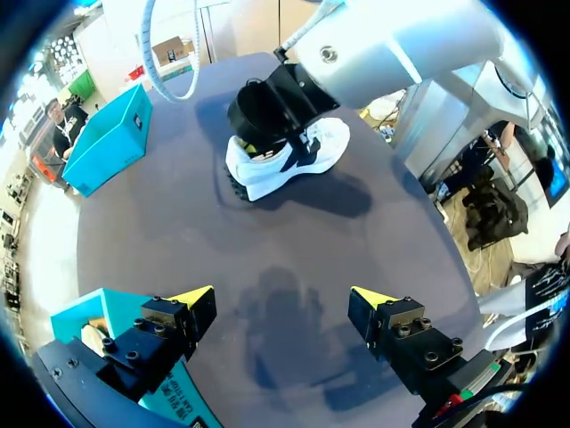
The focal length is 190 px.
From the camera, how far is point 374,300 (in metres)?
0.083

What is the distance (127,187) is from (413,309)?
1.935 ft

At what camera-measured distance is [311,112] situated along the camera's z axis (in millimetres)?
162

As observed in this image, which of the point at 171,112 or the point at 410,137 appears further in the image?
the point at 410,137

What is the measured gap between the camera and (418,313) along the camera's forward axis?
0.199 feet

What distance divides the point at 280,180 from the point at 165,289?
1.002ft

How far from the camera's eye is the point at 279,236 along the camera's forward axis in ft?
1.082

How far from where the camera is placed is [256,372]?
0.231m

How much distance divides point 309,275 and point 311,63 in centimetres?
29.1

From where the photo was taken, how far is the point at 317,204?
35.6 cm

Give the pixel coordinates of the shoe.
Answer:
(312,151)

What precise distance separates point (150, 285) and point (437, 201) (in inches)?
53.01

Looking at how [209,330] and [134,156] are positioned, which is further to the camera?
[134,156]

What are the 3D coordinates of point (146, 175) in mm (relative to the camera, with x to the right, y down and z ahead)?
(-362, -114, 394)

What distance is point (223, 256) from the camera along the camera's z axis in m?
0.314

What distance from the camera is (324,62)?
4.38 inches

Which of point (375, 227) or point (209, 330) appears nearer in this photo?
point (209, 330)

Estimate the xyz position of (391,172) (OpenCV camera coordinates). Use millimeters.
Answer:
(263, -112, 396)
